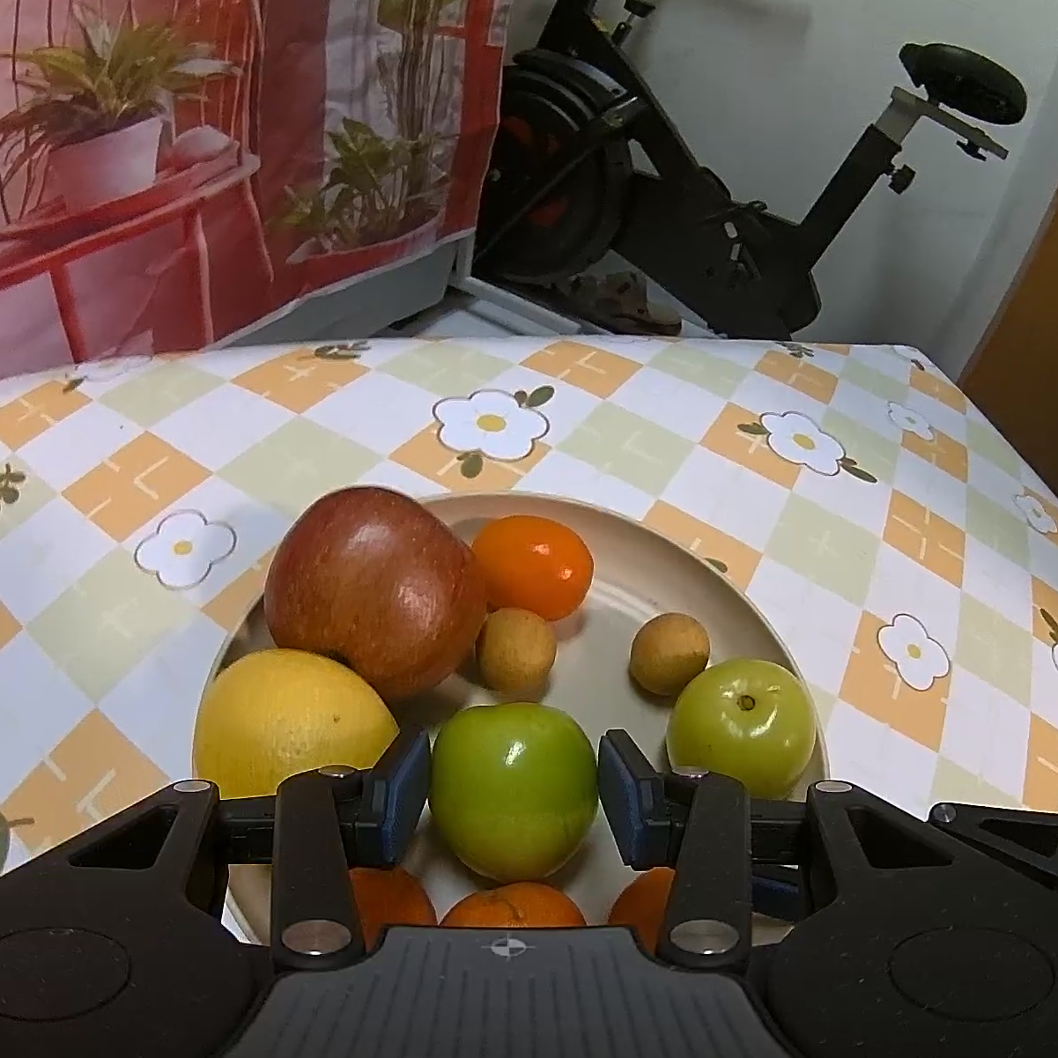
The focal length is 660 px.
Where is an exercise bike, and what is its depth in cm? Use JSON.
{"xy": [565, 188], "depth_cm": 106.8}
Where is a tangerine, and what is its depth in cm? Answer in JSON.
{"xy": [535, 562], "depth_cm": 21.9}
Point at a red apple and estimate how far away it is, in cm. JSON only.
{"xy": [369, 582], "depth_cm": 17.4}
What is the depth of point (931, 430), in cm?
38.6
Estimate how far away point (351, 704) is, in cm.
15.6
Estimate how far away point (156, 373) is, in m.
0.31
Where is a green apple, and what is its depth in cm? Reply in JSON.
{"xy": [511, 769], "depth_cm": 14.6}
